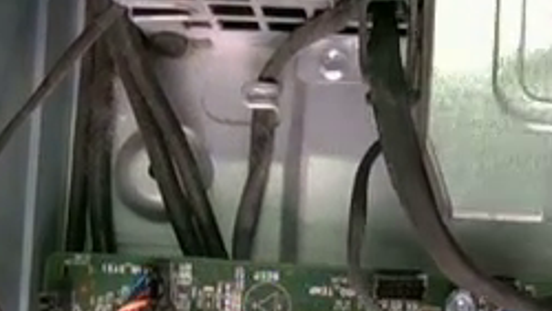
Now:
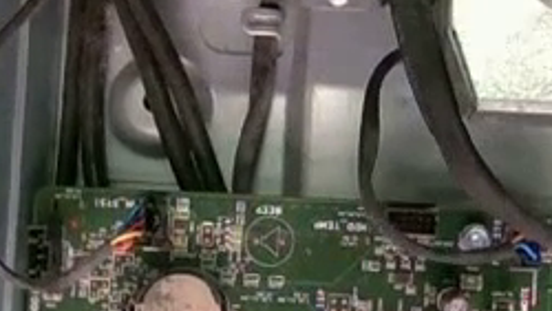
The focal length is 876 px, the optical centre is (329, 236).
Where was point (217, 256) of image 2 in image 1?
out of view
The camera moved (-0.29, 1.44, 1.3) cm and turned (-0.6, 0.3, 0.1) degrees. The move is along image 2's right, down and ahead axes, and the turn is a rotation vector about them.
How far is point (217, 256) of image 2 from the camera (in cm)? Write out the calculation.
Match in image 1: out of view, so can't triangulate
Depth by eye ≈ 21.8 cm
